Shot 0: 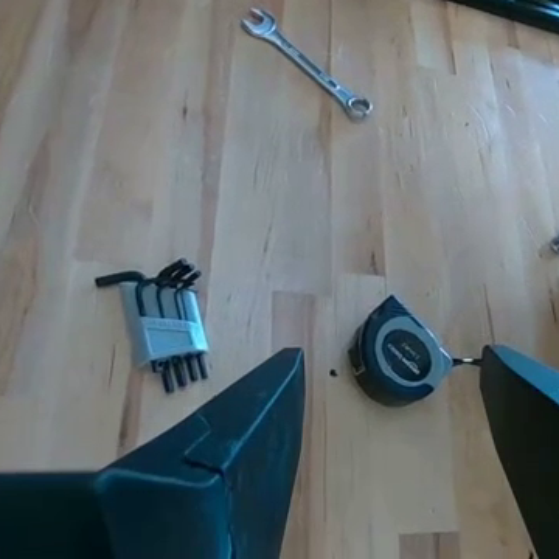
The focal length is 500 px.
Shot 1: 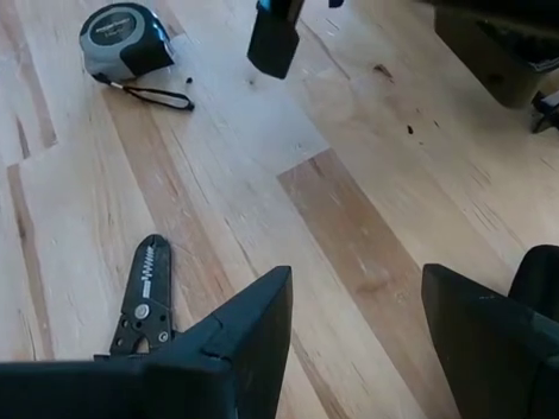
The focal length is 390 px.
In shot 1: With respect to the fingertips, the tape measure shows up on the left side of the frame.
